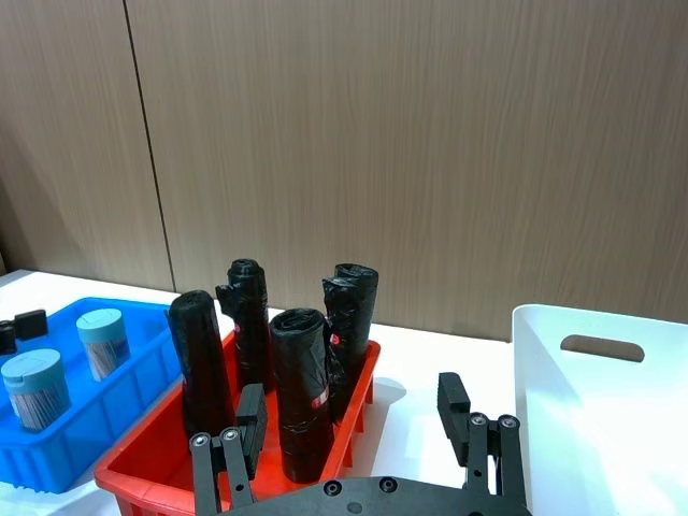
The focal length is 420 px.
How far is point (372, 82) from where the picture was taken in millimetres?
535

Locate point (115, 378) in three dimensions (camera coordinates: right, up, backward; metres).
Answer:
(-0.226, -0.120, -0.419)

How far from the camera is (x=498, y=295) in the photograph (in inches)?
23.10

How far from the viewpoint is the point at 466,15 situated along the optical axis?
477 mm

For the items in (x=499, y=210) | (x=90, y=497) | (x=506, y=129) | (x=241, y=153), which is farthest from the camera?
(x=241, y=153)

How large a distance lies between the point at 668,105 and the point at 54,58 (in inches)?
33.44

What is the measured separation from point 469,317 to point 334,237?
22.8 cm

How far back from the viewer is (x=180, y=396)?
39.8 centimetres

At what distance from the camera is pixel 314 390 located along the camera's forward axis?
35.0cm

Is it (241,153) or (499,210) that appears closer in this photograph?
(499,210)

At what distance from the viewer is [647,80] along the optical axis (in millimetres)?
448

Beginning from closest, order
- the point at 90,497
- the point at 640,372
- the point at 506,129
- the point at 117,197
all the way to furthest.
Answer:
the point at 90,497 < the point at 640,372 < the point at 506,129 < the point at 117,197

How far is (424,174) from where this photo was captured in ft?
1.830

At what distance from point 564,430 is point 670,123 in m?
0.351

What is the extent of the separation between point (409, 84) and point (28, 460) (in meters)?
0.547

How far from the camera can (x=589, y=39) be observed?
17.73 inches

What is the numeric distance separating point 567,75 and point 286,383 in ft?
1.455

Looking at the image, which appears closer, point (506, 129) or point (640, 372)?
point (640, 372)

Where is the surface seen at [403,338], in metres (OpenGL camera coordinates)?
(0.091, -0.117, -0.624)

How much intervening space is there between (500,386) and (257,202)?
0.426 meters

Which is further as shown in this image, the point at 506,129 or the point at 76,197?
the point at 76,197

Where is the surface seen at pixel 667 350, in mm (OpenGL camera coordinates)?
(331, -94, -428)

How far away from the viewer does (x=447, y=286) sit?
0.605 meters
